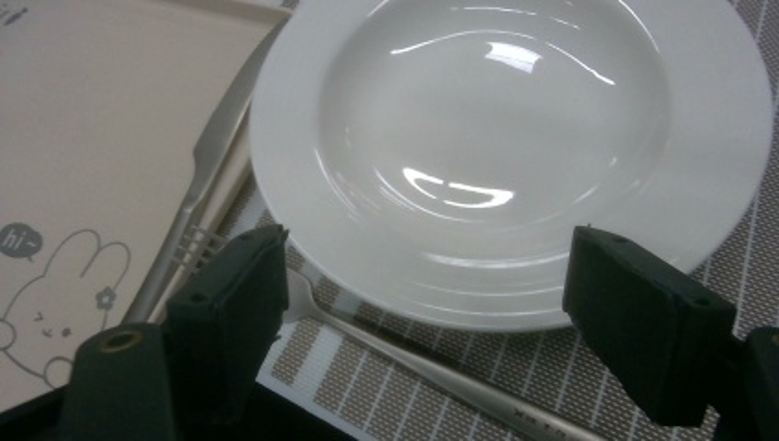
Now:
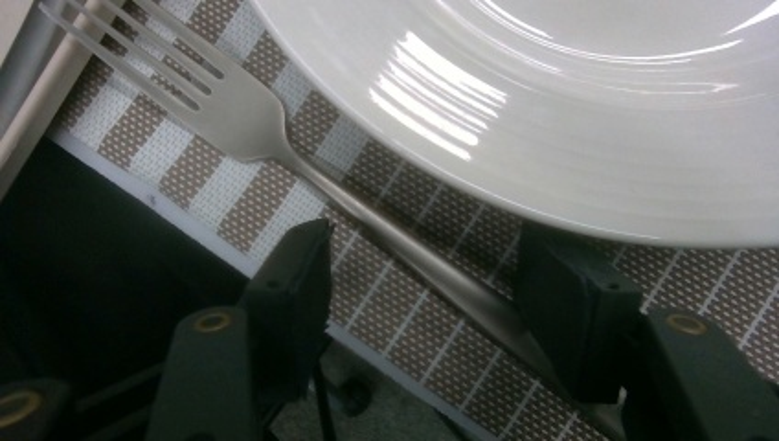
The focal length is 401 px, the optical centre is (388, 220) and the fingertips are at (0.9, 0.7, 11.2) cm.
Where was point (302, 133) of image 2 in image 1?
[321, 297]
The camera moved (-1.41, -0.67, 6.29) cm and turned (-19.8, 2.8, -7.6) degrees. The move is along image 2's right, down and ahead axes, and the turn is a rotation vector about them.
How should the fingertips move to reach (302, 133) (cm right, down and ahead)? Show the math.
In image 1: (321, 297)
Lens distortion: small, but there's too little parallax to triangulate reliably
Depth by eye: about 11.8 cm
Right of the camera = (x - centre x) * depth / focal length = (302 - 388) * 11.8 / 401 = -2.5 cm
Down from the camera = (y - centre y) * depth / focal length = (133 - 220) * 11.8 / 401 = -2.6 cm
From the fingertips = (right, down, depth) - fingertips = (-2.5, -2.6, 11.8) - (0.9, 0.7, 11.2) = (-3.4, -3.3, 0.6) cm
Would closing now pinch that exact spot? no
